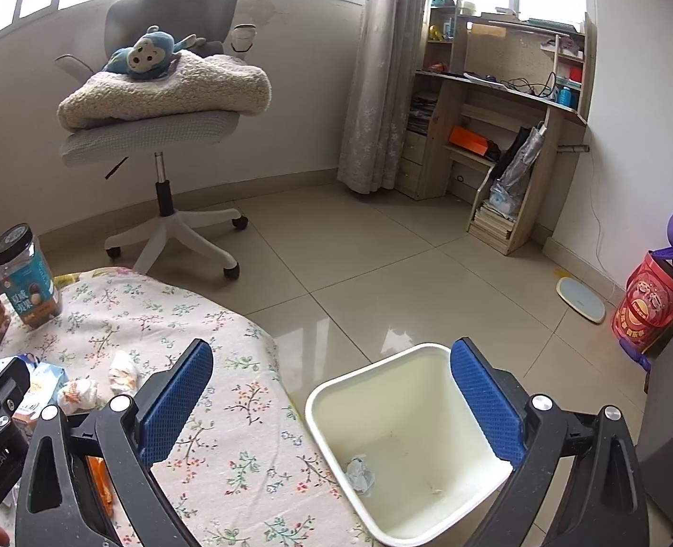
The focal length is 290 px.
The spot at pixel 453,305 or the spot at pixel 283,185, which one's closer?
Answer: The spot at pixel 453,305
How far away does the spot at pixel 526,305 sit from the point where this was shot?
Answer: 900 mm
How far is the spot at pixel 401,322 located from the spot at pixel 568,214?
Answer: 1043 mm
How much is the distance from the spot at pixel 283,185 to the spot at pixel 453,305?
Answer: 1027 mm
